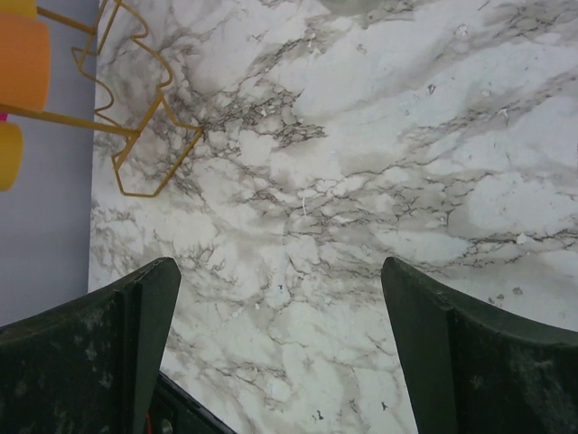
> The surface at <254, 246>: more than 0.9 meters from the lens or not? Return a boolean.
false
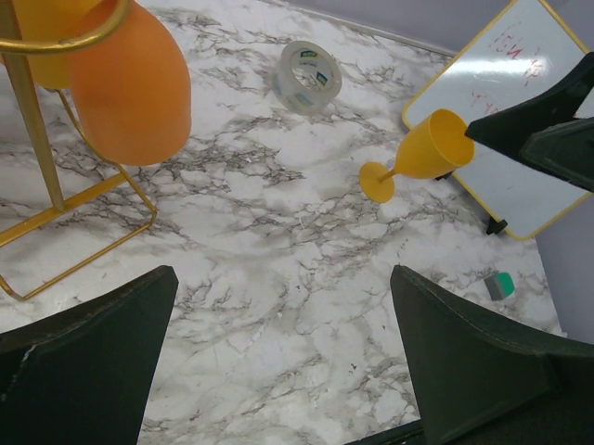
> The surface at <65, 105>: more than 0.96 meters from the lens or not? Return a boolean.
false
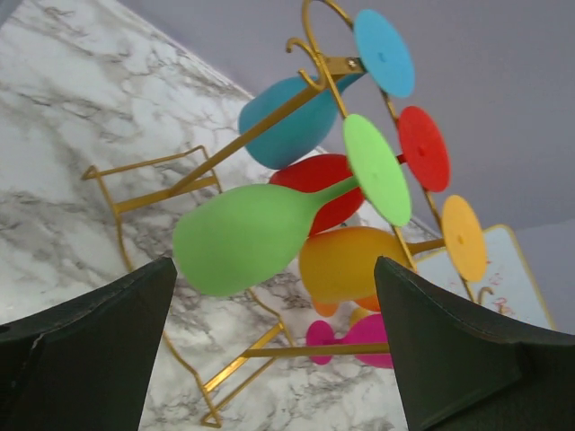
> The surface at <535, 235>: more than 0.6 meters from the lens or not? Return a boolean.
true
